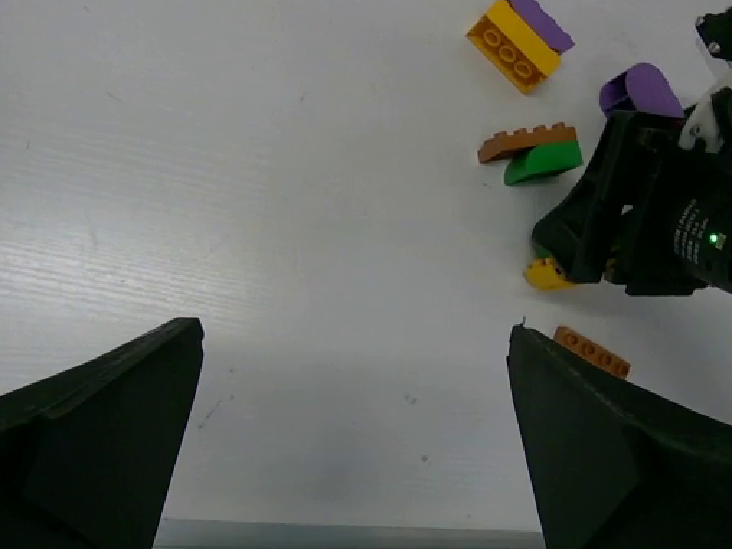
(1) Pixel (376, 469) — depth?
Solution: 36.6 centimeters.
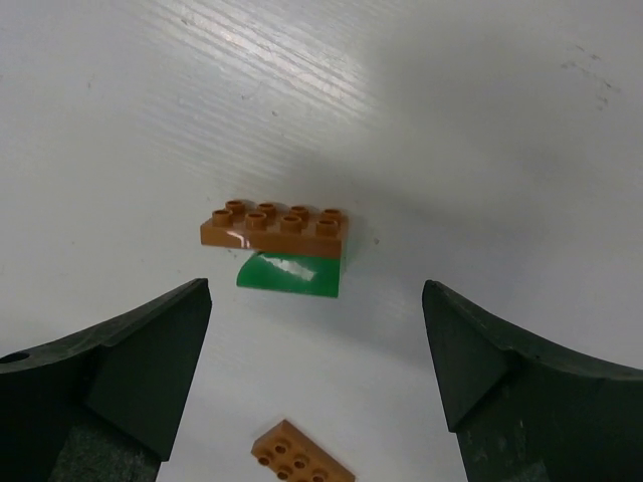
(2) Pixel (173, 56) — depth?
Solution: 17.8 centimeters.
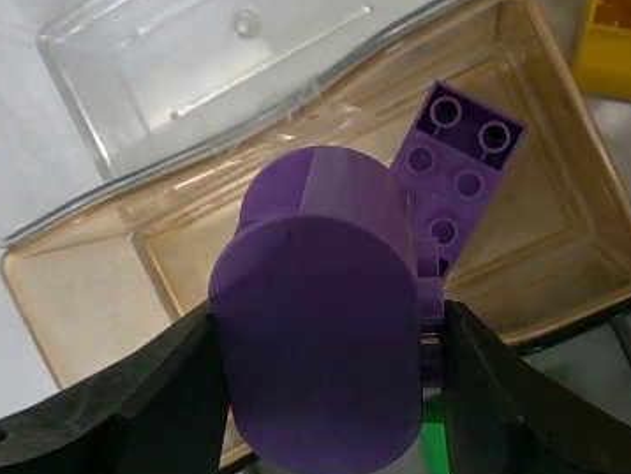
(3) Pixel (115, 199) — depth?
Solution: 19.5 centimeters.
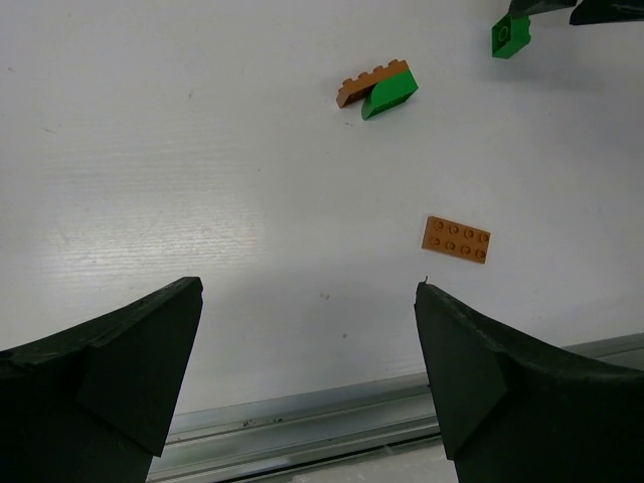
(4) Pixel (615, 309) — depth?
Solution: 41.5 centimeters.
